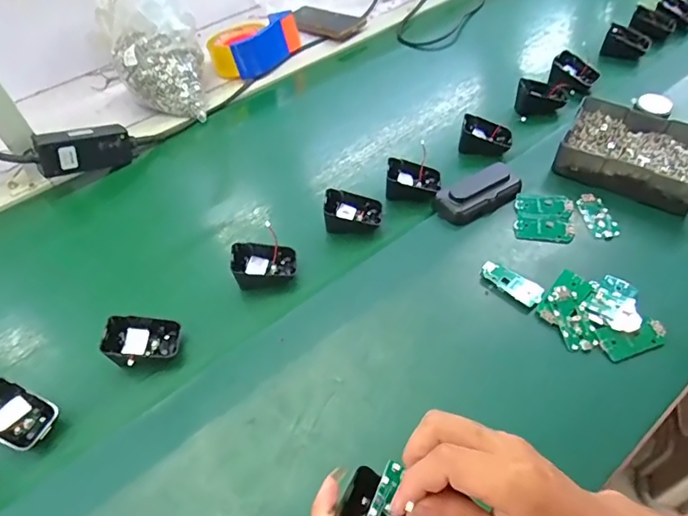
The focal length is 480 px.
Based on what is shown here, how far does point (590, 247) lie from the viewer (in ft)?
1.746

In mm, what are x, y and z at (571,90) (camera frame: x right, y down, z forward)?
(338, -248, 710)

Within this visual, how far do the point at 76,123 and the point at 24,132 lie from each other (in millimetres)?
208

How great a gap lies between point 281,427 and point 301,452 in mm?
28

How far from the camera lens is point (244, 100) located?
82.0cm

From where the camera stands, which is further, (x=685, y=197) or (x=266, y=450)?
(x=685, y=197)

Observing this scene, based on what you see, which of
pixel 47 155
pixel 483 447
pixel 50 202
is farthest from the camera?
pixel 50 202

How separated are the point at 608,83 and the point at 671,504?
824 mm

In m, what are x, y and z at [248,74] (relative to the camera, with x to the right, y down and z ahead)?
(-0.166, -0.319, 0.834)

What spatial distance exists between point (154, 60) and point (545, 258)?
622 millimetres

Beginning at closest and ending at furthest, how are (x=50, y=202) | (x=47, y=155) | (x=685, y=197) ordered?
(x=685, y=197)
(x=47, y=155)
(x=50, y=202)

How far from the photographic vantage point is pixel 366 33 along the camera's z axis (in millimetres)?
916

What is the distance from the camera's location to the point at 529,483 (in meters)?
0.243

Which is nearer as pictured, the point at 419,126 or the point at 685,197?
the point at 685,197

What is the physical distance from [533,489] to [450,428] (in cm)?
5.0

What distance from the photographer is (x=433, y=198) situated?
0.576m

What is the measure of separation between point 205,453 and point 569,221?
1.490 feet

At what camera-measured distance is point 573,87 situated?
2.355ft

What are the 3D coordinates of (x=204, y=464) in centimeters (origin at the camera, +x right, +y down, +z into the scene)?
(-11.8, 17.4, 40.5)

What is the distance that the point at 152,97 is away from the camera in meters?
0.732

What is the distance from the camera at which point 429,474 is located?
0.254 metres

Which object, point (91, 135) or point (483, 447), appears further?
point (91, 135)

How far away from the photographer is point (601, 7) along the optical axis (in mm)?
1150
